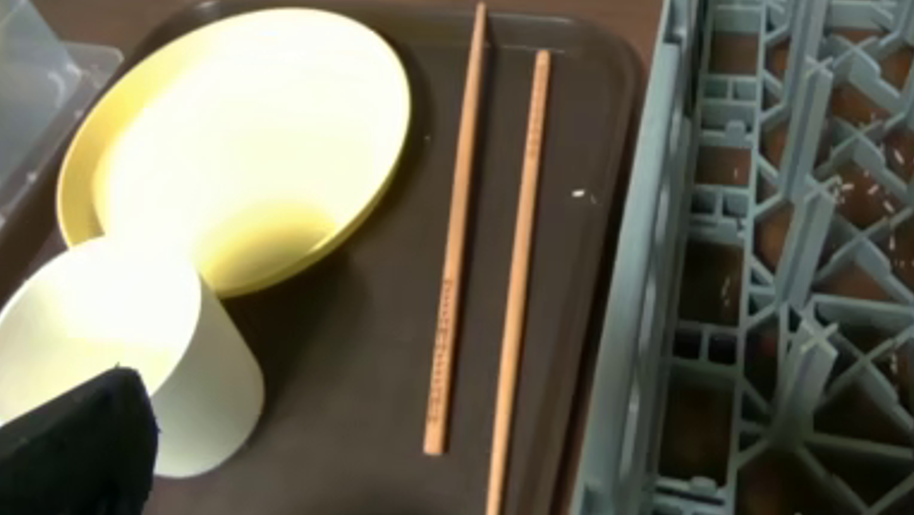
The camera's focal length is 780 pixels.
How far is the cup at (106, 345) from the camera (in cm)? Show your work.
Actual size ~ 9.8 cm
Opposite edges: (0, 313), (261, 392)
Size in pixels = sqrt((261 - 0)**2 + (392 - 313)**2) = 273 px
Distance = focal length * actual size / size in pixels = 780 * 9.8 / 273 = 28.0 cm
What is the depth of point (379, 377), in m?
0.326
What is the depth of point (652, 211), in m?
0.244
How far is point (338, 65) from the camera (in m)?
0.432
